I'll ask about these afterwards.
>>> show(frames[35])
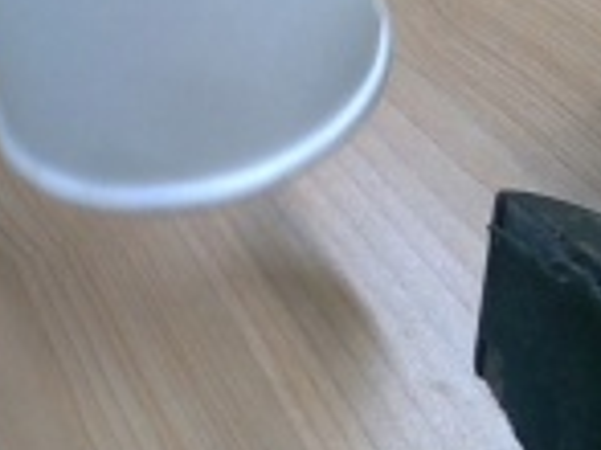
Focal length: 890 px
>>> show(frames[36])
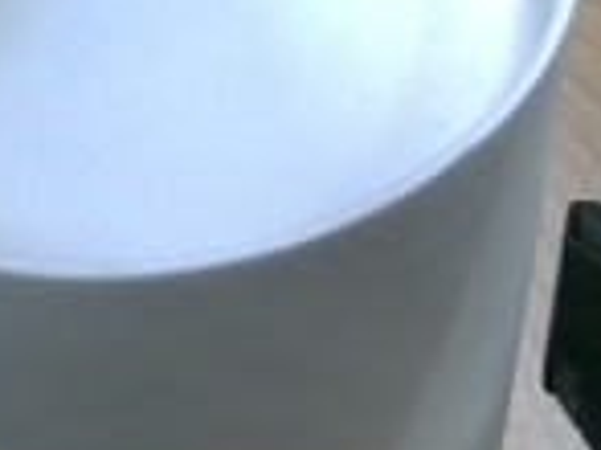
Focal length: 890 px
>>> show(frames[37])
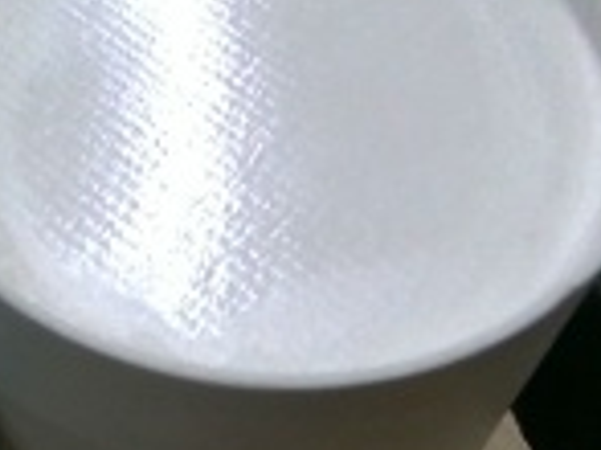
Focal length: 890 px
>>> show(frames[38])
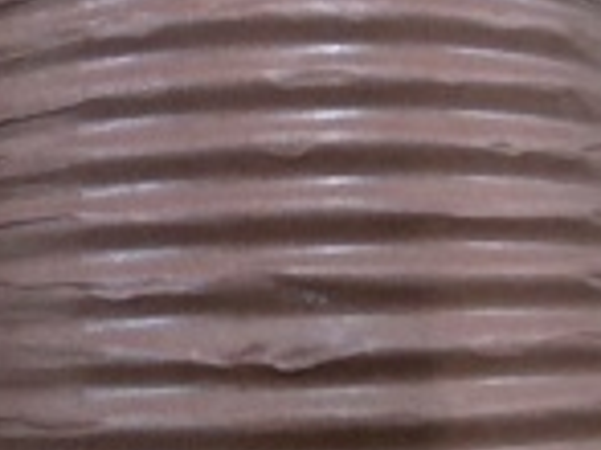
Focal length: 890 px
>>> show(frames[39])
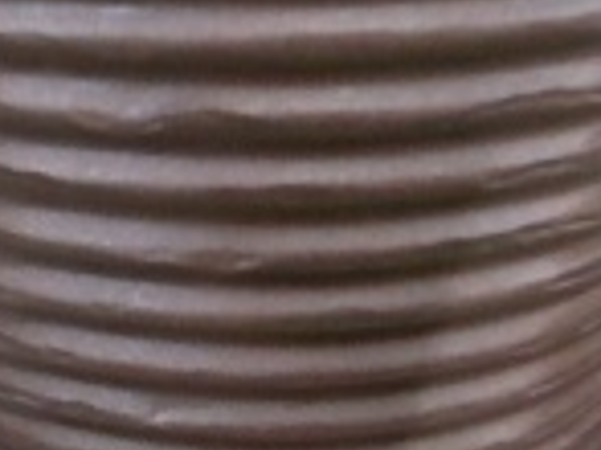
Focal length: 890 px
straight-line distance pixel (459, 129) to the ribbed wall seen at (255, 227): 1.2 cm
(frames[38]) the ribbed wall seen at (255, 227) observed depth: 5.7 cm
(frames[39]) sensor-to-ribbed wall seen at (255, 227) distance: 5.0 cm
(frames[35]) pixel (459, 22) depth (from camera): 25.4 cm
